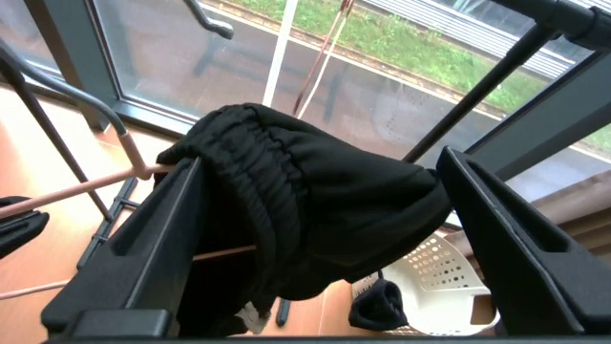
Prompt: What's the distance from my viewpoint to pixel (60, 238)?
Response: It's 23.3 inches away.

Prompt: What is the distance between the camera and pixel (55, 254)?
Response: Around 22.7 inches.

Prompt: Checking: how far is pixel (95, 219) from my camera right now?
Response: 24.5 inches.

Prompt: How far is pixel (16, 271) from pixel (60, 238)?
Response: 3.2 inches

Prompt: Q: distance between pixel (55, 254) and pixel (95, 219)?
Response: Best guess: 3.5 inches.

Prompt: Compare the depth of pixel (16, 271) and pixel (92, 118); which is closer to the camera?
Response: Going with pixel (16, 271).

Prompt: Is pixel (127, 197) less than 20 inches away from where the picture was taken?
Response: no

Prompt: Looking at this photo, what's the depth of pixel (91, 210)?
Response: Maybe 24.8 inches.

